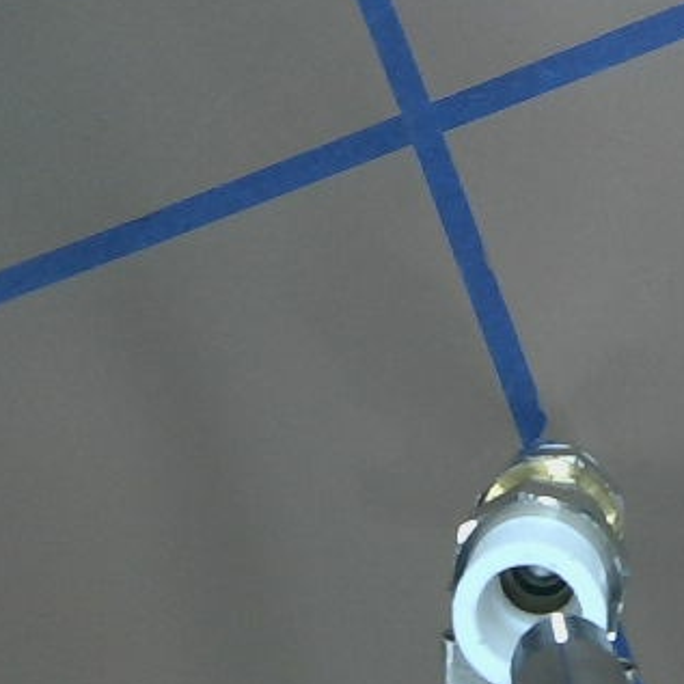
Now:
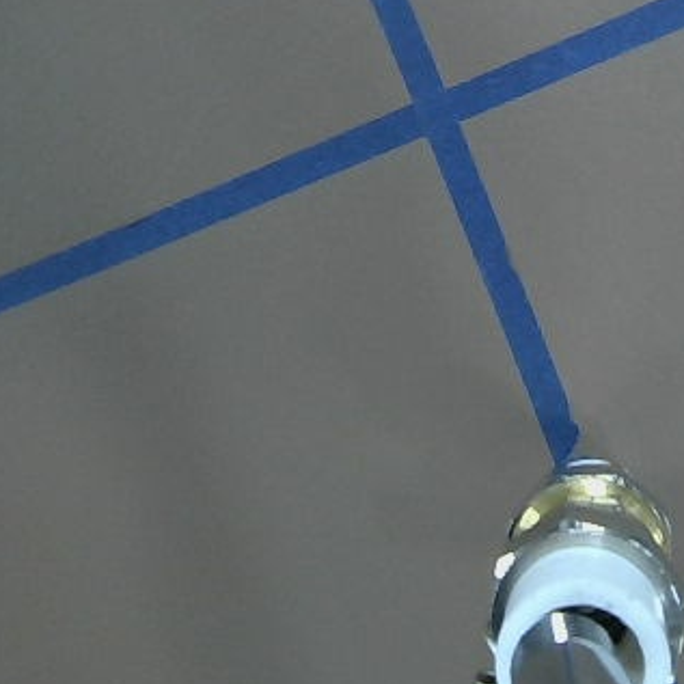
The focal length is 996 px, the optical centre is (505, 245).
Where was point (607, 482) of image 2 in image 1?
[568, 463]
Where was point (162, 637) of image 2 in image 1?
[162, 596]
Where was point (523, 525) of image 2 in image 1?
[488, 498]
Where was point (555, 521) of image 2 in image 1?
[514, 493]
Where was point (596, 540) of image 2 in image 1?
[549, 511]
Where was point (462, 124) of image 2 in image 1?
[446, 134]
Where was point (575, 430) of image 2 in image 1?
[542, 417]
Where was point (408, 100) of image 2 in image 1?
[397, 111]
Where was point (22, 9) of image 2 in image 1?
[47, 19]
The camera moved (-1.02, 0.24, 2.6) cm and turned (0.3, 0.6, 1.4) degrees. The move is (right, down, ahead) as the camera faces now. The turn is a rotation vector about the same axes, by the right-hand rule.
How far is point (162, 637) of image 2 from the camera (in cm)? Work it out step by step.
Match in image 1: (162, 596)
Lens distortion: small
Without the rotation = (162, 596) rotated by (-0.3, -0.6, -1.4) degrees = (158, 612)
Disparity in y = 612 - 637 = -25 px
Pixels from centre = 612 - 245 = 367 px
Depth = (focal length × move down - pixels from centre × move ahead) / disparity = (996 × 0.24 - 367 × 2.6) / (-25) = (239.04 - 954.2) / (-25) = -715.16 / (-25) = 28.6 cm
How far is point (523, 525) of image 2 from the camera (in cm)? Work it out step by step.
Match in image 1: (488, 498)
Lens distortion: small
Without the rotation = (488, 498) rotated by (-0.3, -0.6, -1.4) degrees = (484, 504)
Disparity in x = 484 - 523 = -39 px
Pixels from centre = 484 - 505 = -21 px
Depth = (focal length × move right - pixels from centre × move ahead) / disparity = (996 × (-1.02) - (-21) × 2.6) / (-39) = (-1015.92 - (-54.6)) / (-39) = -961.32 / (-39) = 24.6 cm
